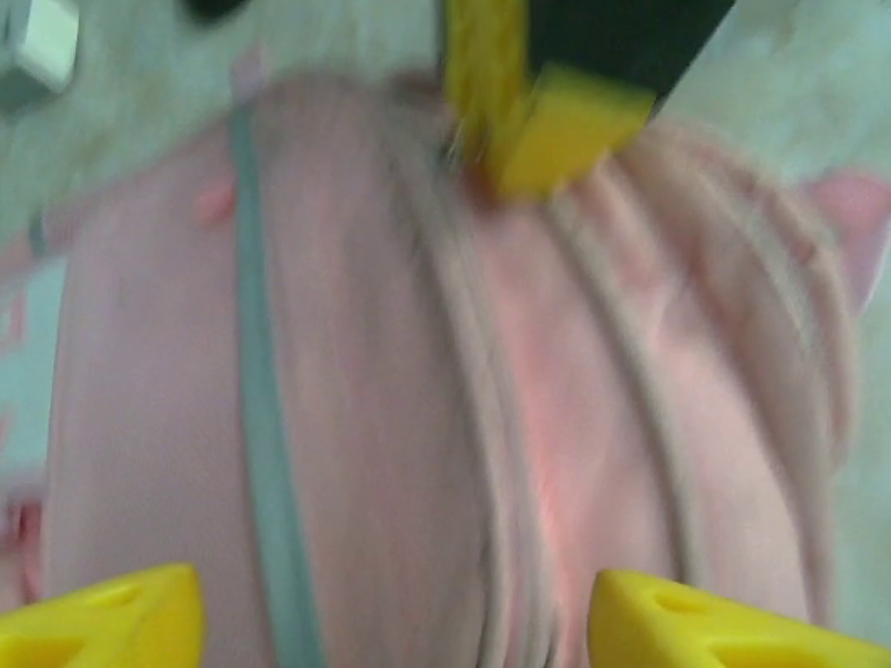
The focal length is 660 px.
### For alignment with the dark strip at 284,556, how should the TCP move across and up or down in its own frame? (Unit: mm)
The gripper should go 26 millimetres left and 38 millimetres down.

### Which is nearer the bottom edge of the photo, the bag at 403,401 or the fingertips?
The fingertips are closer to the bottom edge than the bag at 403,401.

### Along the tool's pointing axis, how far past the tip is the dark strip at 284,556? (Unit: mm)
About 50 millimetres along the axis.

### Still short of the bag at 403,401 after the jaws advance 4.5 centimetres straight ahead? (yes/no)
yes

